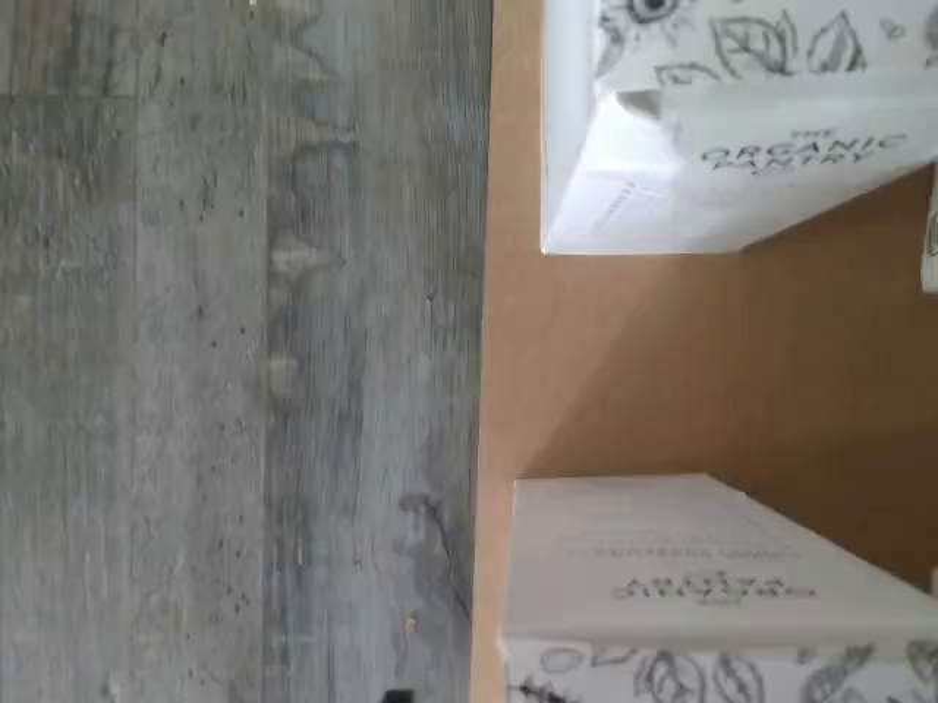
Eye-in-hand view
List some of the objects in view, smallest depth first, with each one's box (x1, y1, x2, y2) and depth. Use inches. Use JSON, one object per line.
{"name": "white printed box", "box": [541, 0, 938, 253], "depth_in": 4.9}
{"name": "white printed box", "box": [500, 476, 938, 703], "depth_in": 5.5}
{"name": "brown cardboard sheet", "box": [472, 0, 938, 703], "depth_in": 11.7}

